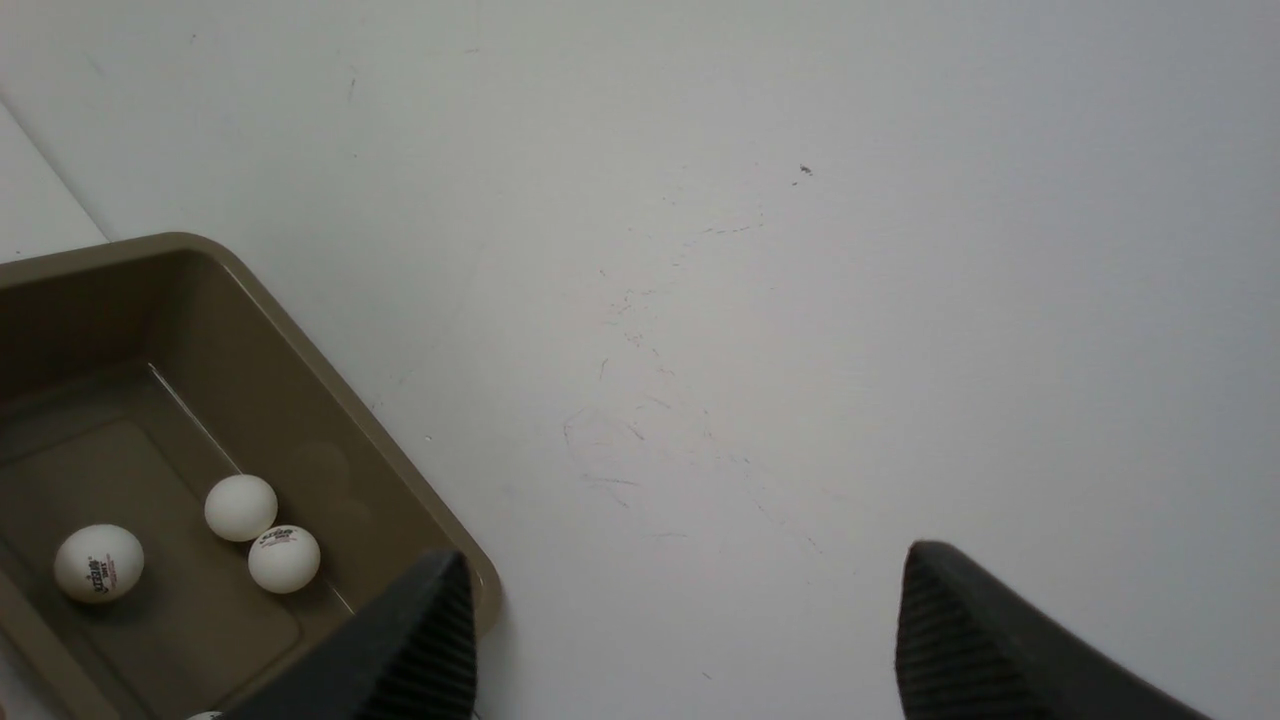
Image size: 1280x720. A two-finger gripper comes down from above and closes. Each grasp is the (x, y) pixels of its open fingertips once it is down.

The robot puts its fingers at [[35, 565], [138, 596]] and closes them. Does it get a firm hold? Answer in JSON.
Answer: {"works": true}

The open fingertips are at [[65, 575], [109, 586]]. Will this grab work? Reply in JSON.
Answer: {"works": false, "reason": "too_narrow"}

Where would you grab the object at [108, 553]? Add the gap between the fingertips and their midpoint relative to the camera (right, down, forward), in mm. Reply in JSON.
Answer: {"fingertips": [[1, 567], [172, 582]], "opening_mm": 82, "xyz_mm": [-300, 106, 481]}

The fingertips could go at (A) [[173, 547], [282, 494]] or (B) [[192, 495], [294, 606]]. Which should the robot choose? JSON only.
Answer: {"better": "B", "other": "blocked"}

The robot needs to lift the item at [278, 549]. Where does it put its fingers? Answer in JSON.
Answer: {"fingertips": [[196, 493], [298, 603]]}

